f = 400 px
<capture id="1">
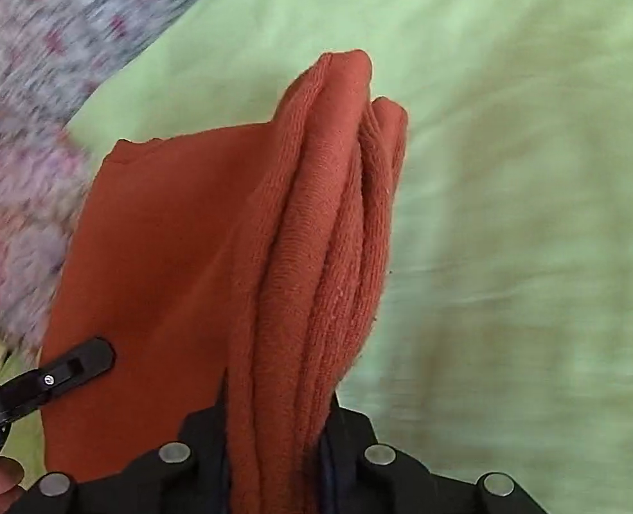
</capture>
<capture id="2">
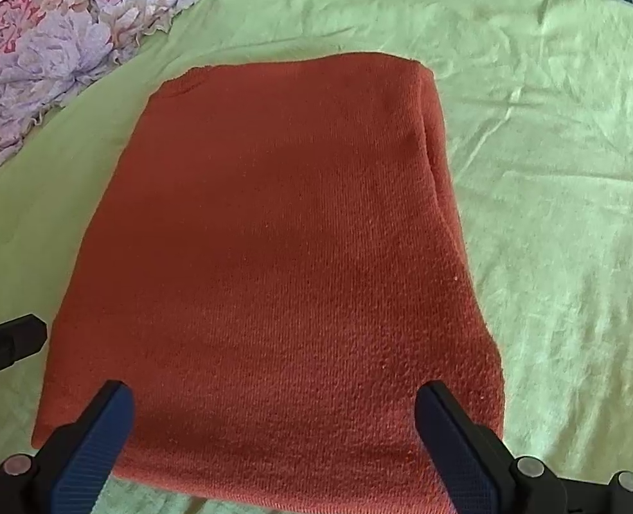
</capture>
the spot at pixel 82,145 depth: 13.2 inches
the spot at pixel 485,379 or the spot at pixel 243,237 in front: The spot at pixel 485,379
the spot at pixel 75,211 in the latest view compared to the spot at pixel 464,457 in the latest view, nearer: The spot at pixel 464,457 in the latest view
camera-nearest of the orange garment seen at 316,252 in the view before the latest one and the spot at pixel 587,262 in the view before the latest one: The orange garment seen at 316,252 in the view before the latest one
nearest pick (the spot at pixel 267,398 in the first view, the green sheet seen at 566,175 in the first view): The spot at pixel 267,398 in the first view
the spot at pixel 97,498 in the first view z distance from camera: 2.4 inches
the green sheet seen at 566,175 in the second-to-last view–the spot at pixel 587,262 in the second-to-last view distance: 1.4 inches
